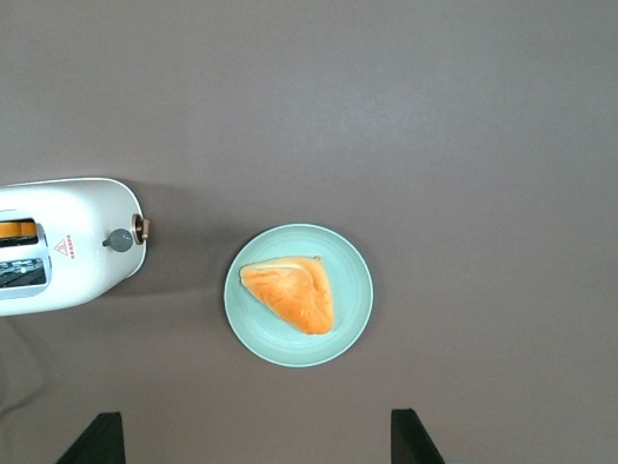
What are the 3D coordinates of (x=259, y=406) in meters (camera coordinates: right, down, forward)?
(-0.072, 0.254, 0.645)

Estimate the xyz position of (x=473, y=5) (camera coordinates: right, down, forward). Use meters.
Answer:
(0.208, -0.287, 0.591)

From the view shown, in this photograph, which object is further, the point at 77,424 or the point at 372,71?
the point at 77,424

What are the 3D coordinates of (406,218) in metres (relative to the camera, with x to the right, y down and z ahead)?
(0.131, -0.018, 0.621)

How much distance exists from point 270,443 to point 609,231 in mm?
568

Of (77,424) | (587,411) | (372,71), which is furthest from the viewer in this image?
(587,411)

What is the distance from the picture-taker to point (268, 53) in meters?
0.582

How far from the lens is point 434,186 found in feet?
2.028

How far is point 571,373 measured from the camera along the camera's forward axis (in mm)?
668

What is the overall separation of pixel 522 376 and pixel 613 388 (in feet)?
0.466

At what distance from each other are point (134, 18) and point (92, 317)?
398 millimetres

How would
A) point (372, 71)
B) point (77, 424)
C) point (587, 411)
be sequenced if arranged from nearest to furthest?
point (372, 71), point (77, 424), point (587, 411)

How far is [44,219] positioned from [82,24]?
280 millimetres

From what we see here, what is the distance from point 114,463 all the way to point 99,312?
21.21 inches

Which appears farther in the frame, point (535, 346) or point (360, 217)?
point (535, 346)

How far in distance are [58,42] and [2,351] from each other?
0.425m

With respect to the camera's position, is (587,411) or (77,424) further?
(587,411)

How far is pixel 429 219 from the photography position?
62.4 cm

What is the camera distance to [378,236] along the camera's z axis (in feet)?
2.040

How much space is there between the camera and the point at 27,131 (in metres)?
0.574

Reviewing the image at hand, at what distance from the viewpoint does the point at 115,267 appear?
486mm

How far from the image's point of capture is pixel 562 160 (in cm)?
62.5

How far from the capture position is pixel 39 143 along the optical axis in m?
0.577
